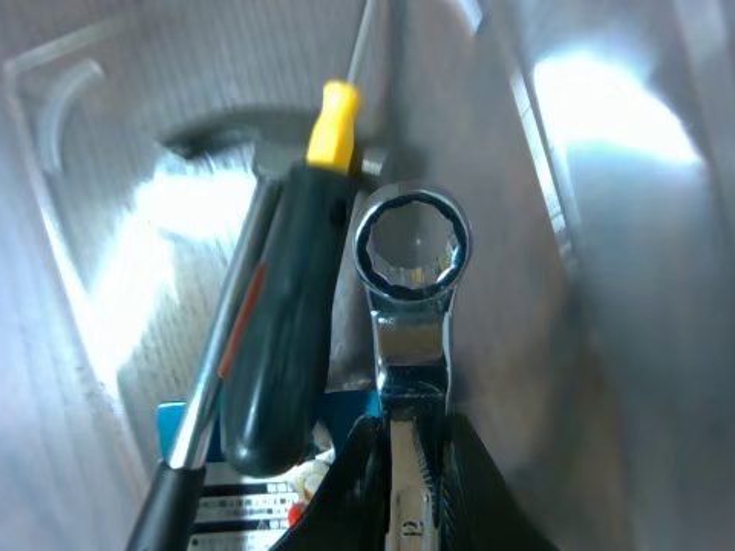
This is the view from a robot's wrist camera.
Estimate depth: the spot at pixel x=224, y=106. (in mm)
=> The depth is 160 mm.
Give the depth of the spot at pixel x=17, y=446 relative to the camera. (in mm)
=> Roughly 186 mm from the viewpoint.
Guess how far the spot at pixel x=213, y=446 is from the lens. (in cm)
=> The camera is 12.9 cm from the spot at pixel x=213, y=446.
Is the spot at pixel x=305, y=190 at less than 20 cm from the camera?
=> Yes
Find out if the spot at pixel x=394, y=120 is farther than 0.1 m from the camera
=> Yes
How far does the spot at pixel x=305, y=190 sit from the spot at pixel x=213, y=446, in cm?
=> My estimate is 6.9 cm.
